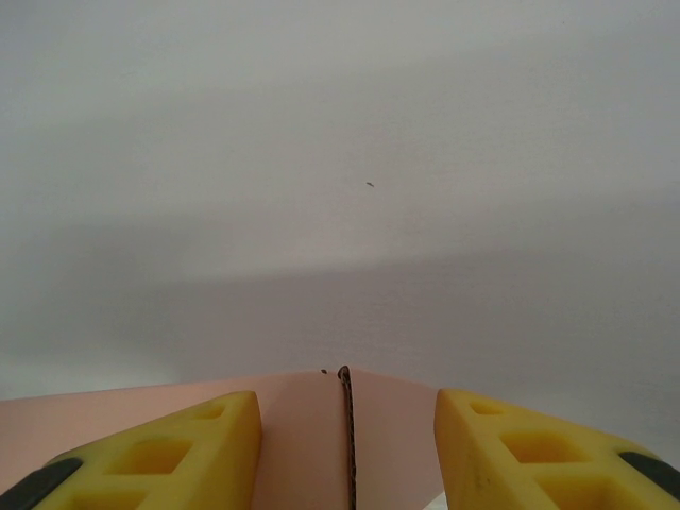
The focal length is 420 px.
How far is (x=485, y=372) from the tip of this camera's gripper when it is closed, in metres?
0.103

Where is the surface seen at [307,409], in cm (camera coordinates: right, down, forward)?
(-0.8, 3.6, 9.7)

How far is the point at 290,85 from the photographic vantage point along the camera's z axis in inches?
10.86

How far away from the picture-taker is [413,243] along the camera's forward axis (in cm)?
20.7

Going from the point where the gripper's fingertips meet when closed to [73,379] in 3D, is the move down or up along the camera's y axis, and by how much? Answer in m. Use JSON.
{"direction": "down", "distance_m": 0.045}

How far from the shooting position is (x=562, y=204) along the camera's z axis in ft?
0.612

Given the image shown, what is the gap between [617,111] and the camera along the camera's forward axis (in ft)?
0.624

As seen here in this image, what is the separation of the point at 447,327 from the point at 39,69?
480 mm

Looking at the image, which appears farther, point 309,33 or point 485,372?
point 309,33

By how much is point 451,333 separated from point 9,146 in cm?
44.3

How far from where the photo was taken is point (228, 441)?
72 millimetres

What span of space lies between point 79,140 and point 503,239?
0.350 meters

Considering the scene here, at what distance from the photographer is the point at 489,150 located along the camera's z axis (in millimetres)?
208

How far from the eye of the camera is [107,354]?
0.853 ft

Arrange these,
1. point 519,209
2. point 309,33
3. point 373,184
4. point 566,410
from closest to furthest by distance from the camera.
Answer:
point 566,410
point 519,209
point 373,184
point 309,33

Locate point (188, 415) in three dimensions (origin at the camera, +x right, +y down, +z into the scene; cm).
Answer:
(-2.9, 3.1, 7.9)

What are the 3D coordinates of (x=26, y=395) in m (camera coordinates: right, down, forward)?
(-0.213, 0.095, 0.276)

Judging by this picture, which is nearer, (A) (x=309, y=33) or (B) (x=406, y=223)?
(B) (x=406, y=223)

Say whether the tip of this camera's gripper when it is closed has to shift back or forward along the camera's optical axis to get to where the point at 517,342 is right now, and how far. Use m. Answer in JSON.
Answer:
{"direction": "forward", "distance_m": 0.082}

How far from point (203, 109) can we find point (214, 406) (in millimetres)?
268

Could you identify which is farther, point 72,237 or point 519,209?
point 72,237

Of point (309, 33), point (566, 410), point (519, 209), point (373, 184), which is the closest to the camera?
point (566, 410)

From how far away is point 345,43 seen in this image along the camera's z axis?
269 mm

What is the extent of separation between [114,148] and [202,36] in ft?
0.374

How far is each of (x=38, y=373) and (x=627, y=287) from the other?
0.346 m

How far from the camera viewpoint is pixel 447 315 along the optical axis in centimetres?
19.0

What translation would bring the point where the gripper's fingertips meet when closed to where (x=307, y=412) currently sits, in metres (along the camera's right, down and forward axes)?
(-0.009, 0.001, 0.003)
